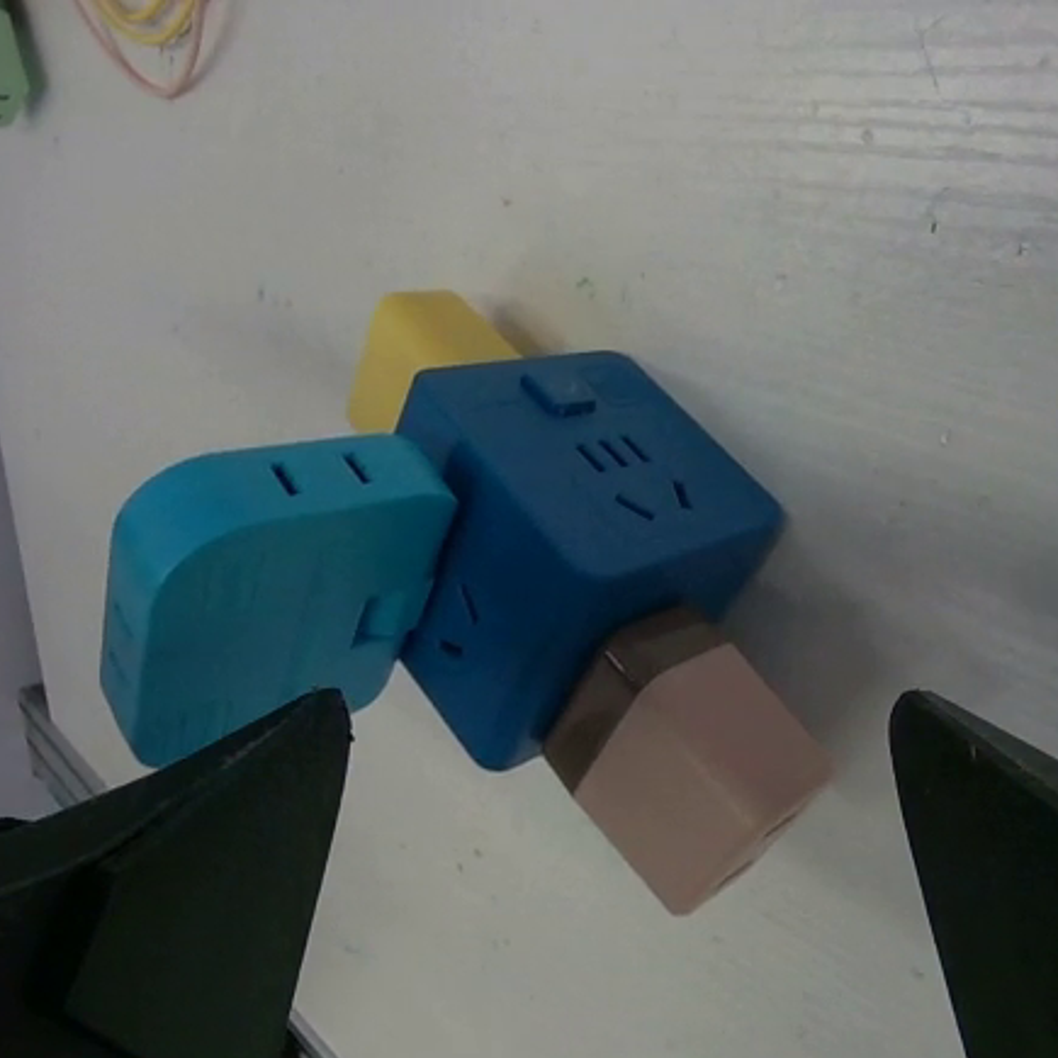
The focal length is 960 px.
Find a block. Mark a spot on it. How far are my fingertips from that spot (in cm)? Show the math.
Where the fingertips would meet: at (618, 714), depth ≈ 14.9 cm
Block: at (271, 577), depth ≈ 15.2 cm
Forward = object depth − fingertip depth = 15.2 − 14.9 = 0.3 cm
Right of the fingertips ≈ -5.5 cm
Down from the fingertips ≈ -2.1 cm
Straight-line distance = √(forward² + right² + down²) = √(0.3² + (-5.5)² + (-2.1)²) = 5.9 cm
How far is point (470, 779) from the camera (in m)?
0.310
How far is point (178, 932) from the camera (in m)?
0.094
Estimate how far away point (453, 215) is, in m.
0.249
